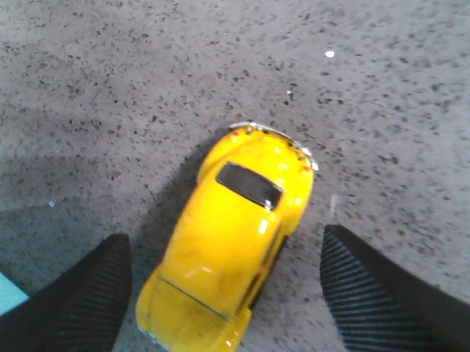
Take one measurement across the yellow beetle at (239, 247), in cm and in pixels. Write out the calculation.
Real size: about 4.5 cm
Edge pixels: (178, 219), (273, 264)
Size in the image = sqrt((273 - 178)^2 + (264 - 219)^2) = 105 px
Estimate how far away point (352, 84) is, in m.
0.170
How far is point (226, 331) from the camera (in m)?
0.143
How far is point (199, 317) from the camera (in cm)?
14.1
